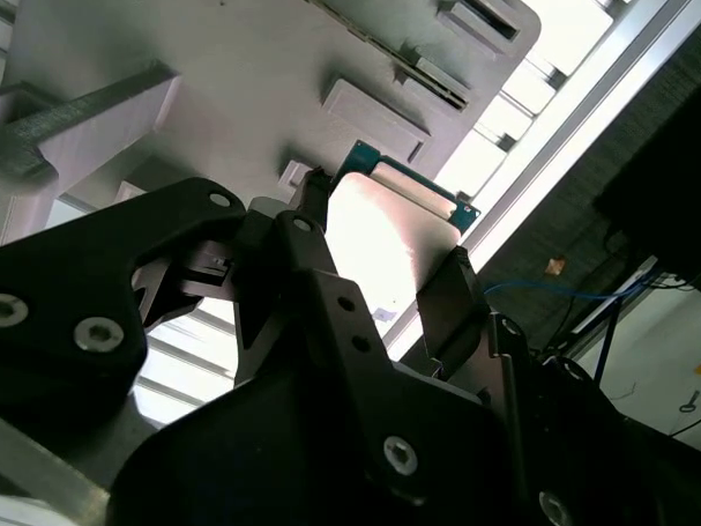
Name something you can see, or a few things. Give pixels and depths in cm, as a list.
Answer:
- chip (380, 221): 15.3 cm

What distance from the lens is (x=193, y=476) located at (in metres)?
0.06

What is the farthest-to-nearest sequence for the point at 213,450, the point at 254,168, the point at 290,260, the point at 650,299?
the point at 650,299 → the point at 254,168 → the point at 290,260 → the point at 213,450

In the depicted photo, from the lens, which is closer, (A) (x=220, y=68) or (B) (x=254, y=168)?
(A) (x=220, y=68)

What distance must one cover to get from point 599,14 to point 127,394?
261mm

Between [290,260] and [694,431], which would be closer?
[290,260]

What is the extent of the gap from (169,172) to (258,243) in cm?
16.1

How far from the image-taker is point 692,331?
3.894ft

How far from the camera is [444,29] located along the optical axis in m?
0.22

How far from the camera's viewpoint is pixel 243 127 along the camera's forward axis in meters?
0.24

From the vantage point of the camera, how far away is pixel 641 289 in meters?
1.10

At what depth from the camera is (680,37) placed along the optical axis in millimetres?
228

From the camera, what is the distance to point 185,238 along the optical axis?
96 mm

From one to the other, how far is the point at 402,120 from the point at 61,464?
208 millimetres

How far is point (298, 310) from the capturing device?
9.2 centimetres

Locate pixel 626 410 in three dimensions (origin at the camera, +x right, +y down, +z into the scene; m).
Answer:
(0.816, 0.437, 1.349)

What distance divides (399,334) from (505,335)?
20.5 cm

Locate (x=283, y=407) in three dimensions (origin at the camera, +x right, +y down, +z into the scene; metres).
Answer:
(-0.010, 0.023, 0.071)
